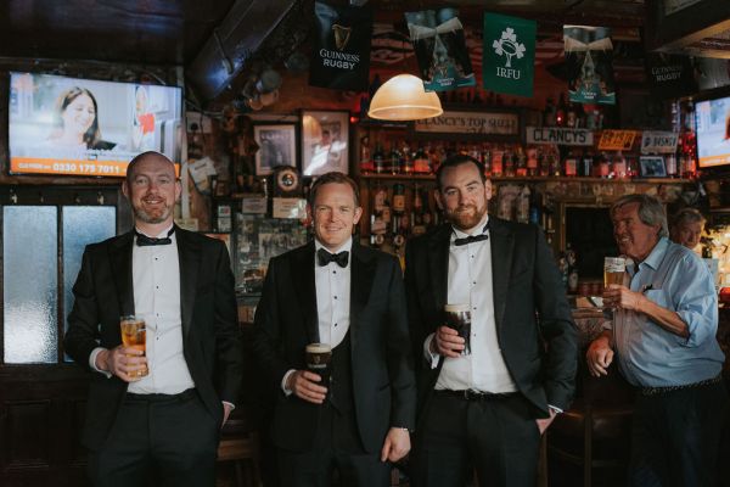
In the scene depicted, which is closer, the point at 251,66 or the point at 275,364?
the point at 275,364

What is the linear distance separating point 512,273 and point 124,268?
156 cm

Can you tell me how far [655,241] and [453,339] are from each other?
4.75 feet

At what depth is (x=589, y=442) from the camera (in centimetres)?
369

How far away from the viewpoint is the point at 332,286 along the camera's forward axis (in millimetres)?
2742

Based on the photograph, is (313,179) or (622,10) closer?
(622,10)

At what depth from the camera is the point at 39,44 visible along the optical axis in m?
4.78

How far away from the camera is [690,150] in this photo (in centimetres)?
813

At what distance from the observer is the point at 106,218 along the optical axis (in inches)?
208

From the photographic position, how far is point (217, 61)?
459cm

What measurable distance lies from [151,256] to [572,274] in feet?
18.9

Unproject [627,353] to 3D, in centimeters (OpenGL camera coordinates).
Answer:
(128, -54, -341)

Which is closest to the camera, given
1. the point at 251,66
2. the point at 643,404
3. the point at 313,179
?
the point at 643,404

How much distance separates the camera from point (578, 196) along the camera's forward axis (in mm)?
7785

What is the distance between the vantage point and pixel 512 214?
7.53m

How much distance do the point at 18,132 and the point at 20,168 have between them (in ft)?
0.86

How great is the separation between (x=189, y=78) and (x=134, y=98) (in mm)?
459

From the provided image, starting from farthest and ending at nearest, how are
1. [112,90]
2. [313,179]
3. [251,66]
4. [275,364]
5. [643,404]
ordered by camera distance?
[313,179]
[112,90]
[251,66]
[643,404]
[275,364]

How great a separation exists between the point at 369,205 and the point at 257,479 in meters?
3.72

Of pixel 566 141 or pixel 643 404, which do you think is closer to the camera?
pixel 643 404

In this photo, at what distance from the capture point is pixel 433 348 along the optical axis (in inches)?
108

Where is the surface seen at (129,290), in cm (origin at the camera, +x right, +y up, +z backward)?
(-93, -18, -275)

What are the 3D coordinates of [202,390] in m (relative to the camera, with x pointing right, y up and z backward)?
(-0.64, -0.58, -2.76)
